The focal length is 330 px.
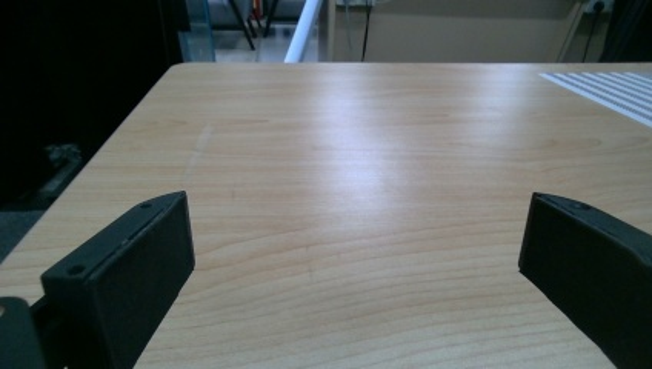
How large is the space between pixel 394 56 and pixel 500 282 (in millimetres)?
1513

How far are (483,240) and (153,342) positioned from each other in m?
0.170

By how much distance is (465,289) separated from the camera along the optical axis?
0.159 meters

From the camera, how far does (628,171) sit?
0.254 meters

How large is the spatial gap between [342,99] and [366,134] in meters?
0.085

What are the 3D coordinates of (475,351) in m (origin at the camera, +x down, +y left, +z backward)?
(0.068, -0.061, -0.135)

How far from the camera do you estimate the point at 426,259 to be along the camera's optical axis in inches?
6.87

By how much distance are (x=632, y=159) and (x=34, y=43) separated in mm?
1442

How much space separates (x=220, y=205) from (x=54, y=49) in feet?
4.079

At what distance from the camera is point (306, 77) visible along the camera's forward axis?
1.344 ft

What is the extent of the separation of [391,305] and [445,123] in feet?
0.703

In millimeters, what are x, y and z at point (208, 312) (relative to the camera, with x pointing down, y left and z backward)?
(56, 51, -144)

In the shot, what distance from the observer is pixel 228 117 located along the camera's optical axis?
307 millimetres

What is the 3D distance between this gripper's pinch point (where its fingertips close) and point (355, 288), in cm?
6.1

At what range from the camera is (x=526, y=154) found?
0.269 metres

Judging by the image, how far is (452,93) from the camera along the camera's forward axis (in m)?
0.383

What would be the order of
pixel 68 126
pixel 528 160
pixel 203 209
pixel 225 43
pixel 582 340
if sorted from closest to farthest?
pixel 582 340 → pixel 203 209 → pixel 528 160 → pixel 68 126 → pixel 225 43

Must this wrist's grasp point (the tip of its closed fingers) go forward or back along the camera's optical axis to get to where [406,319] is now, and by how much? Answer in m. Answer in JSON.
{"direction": "forward", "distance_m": 0.032}

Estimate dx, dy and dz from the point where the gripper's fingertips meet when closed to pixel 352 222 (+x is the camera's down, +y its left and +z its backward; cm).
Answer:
(1.5, -0.6, -8.2)

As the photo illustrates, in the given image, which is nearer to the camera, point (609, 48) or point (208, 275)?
point (208, 275)

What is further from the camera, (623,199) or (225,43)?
(225,43)

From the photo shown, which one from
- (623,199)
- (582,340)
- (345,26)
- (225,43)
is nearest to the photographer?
(582,340)

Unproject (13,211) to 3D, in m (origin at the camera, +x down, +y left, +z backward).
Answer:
(0.085, 0.992, -1.051)

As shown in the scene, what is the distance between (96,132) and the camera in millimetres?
1237

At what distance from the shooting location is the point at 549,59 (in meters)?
1.609

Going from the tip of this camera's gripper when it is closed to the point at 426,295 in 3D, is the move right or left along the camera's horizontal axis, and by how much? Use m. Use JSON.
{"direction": "right", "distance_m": 0.038}

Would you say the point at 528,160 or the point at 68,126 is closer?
the point at 528,160
